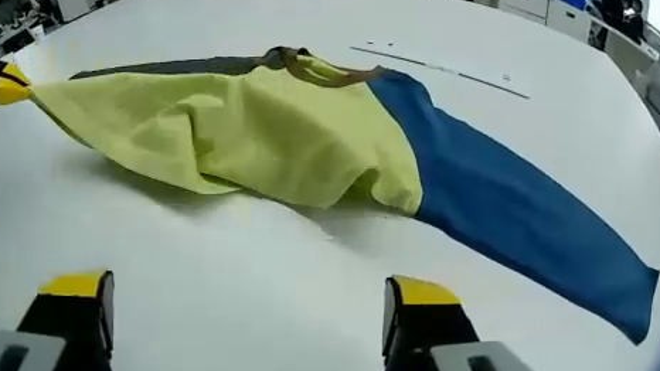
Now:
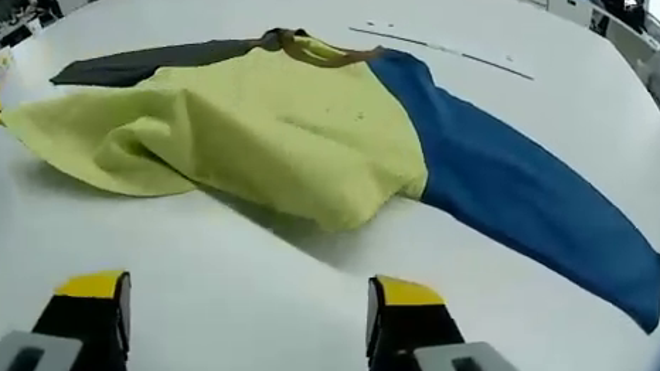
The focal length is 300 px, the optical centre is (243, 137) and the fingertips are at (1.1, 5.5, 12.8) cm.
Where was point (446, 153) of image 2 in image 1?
[441, 173]
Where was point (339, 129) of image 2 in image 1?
[339, 145]
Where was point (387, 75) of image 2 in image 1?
[386, 95]
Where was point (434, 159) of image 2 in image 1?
[428, 178]
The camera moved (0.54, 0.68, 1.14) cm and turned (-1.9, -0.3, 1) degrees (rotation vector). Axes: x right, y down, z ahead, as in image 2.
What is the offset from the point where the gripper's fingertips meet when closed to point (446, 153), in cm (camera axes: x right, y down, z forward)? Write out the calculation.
Match in image 1: (441, 173)
Lens distortion: too large to triangulate
Estimated depth: about 19.3 cm
Right of the camera: about 15.7 cm
Down from the camera: about 1.3 cm
Offset = (right, down, depth) - fingertips = (15.7, 1.3, 19.3) - (1.1, 5.5, 12.8) = (14.6, -4.2, 6.5) cm
Between the fingers? no
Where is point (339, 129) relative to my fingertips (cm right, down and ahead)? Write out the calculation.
Match in image 1: (339, 145)
Lens distortion: small
Without the rotation = (339, 145) rotated by (1.9, 0.3, -1) degrees = (341, 133)
Parallax in y = 133 - 129 = 4 px, too small to triangulate
Estimated depth: about 23.6 cm
Right of the camera: about 7.8 cm
Down from the camera: about -0.6 cm
Offset = (right, down, depth) - fingertips = (7.8, -0.6, 23.6) - (1.1, 5.5, 12.8) = (6.7, -6.1, 10.8) cm
Between the fingers? no
